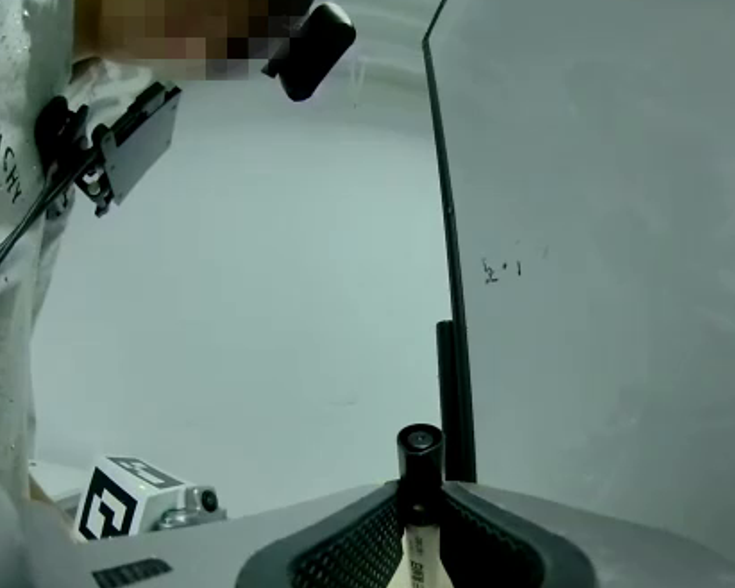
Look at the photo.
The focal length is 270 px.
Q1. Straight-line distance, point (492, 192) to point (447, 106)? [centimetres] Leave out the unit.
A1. 20.3

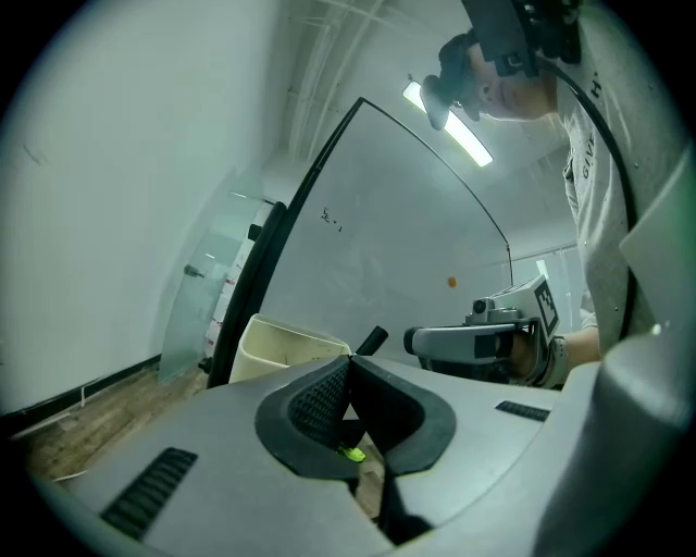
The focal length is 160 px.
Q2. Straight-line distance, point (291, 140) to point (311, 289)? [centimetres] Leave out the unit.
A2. 325.0

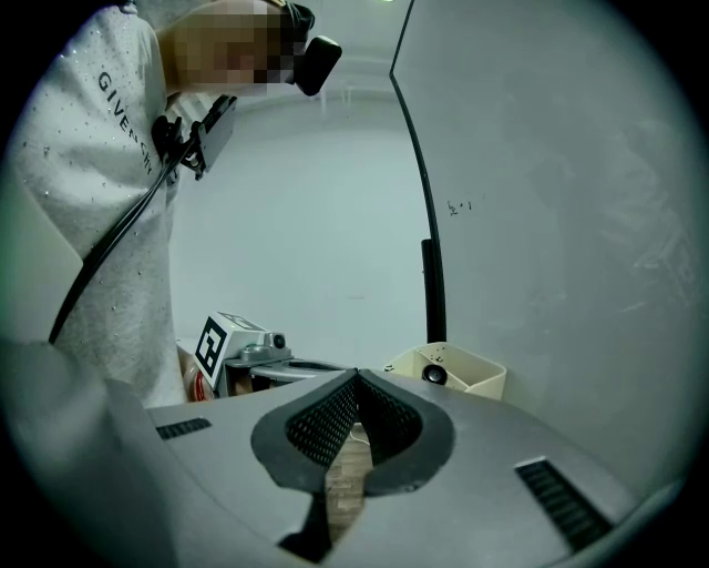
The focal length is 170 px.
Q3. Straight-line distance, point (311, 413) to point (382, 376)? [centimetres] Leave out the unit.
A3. 4.9

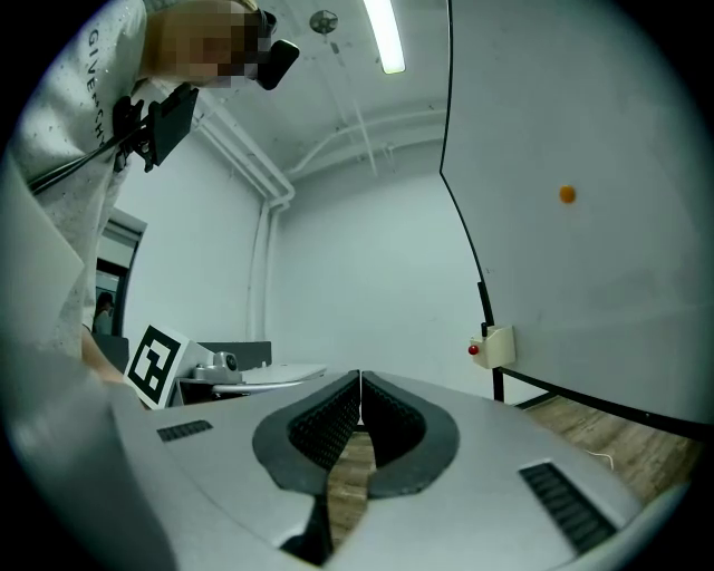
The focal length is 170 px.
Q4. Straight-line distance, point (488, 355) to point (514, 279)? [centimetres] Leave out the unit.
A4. 24.1

